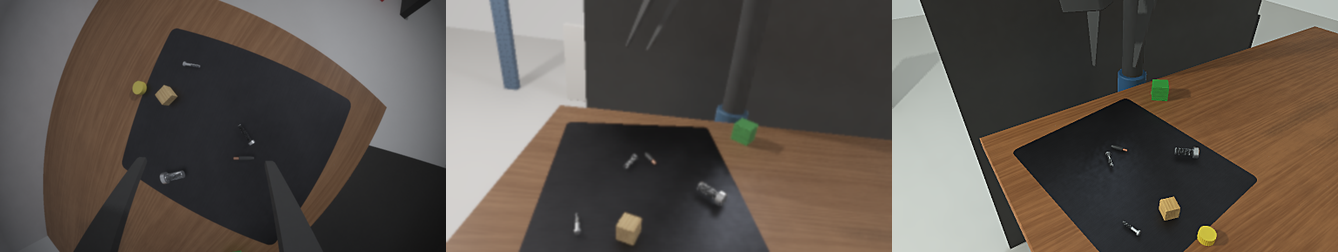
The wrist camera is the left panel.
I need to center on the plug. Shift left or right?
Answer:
right
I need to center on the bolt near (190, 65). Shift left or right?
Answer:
left
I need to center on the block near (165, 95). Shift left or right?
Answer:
left
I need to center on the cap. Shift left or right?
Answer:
left
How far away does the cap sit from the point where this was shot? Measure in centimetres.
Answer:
35.3 cm
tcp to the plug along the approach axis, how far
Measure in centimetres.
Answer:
15.9 cm
